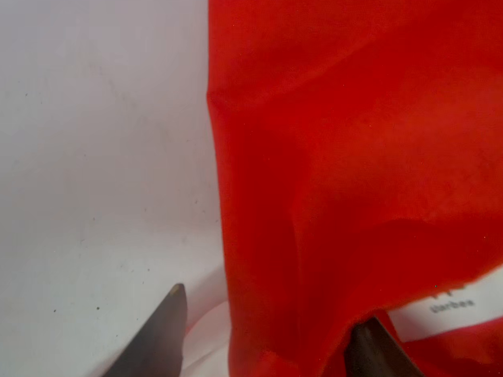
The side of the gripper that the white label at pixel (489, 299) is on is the right.
